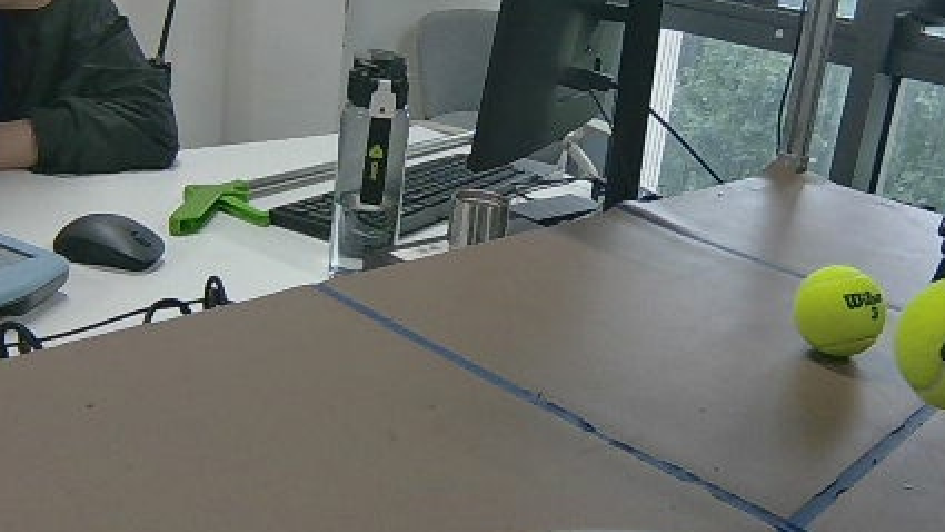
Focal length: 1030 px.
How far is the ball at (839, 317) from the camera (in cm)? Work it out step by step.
Real span ≈ 6.7 cm
Edges: (839, 266), (839, 357)
Span in pixels = 357 - 266 = 91 px
Depth = focal length × real span / span in pixels = 1030 × 6.7 / 91 = 75.8 cm
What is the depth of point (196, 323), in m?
0.687
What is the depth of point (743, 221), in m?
1.119
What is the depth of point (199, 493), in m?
0.505
